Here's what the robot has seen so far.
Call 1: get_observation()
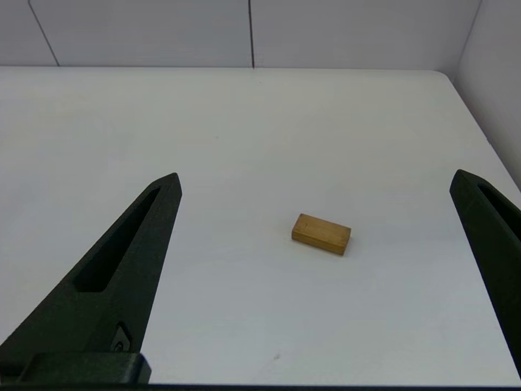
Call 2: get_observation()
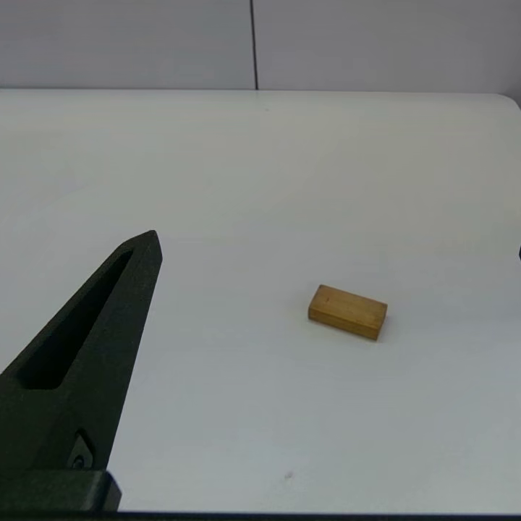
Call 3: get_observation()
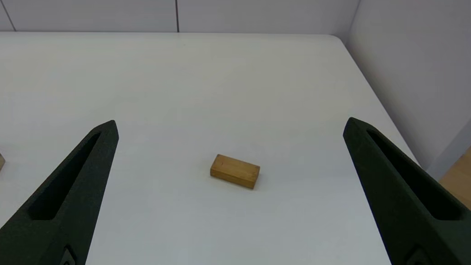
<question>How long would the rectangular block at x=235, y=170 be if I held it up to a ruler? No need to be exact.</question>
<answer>2 inches</answer>
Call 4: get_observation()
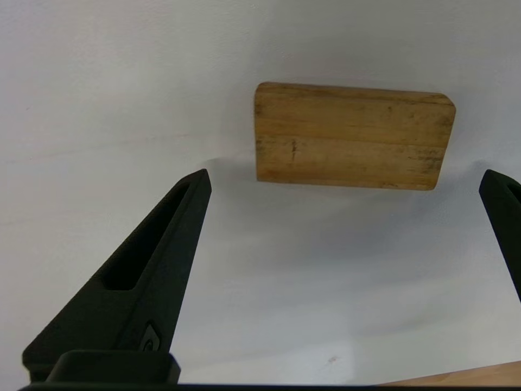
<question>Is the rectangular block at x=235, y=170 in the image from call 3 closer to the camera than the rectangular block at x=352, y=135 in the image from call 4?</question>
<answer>Nope</answer>
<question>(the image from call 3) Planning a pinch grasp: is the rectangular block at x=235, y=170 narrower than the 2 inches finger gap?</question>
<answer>Yep</answer>
